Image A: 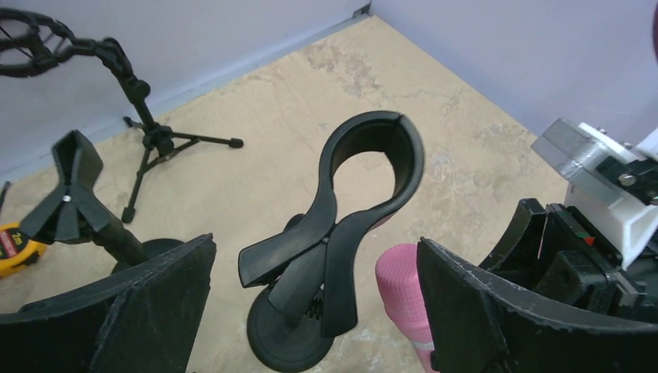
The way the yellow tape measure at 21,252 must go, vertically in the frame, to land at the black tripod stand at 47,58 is up.
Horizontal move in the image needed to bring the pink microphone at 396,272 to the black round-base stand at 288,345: left.
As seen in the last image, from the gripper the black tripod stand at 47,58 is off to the left.
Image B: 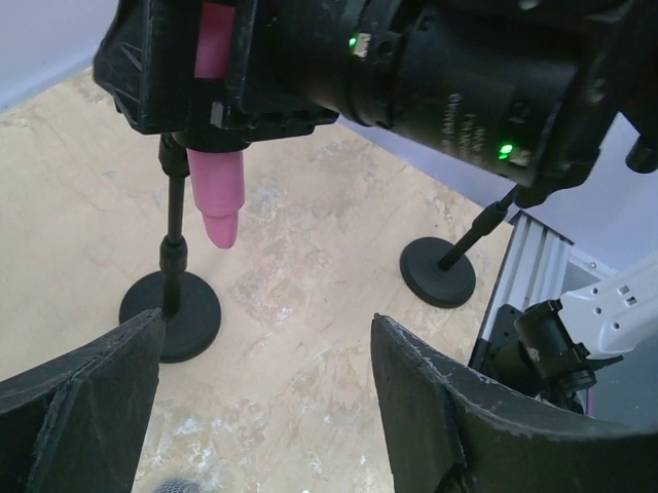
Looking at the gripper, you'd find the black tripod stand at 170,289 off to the left in this shot.
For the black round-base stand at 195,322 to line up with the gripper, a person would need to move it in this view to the right.
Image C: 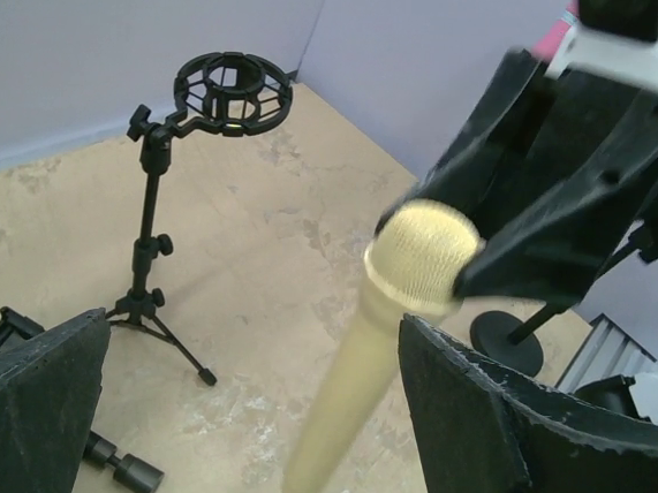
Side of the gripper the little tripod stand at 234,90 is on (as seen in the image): left
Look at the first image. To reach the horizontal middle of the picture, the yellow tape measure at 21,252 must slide right.
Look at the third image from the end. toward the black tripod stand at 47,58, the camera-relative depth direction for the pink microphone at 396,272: farther
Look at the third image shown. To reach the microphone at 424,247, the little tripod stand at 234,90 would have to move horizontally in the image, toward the right.
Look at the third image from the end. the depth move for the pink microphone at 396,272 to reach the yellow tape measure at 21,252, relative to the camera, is farther
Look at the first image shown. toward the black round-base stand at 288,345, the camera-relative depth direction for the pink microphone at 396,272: farther
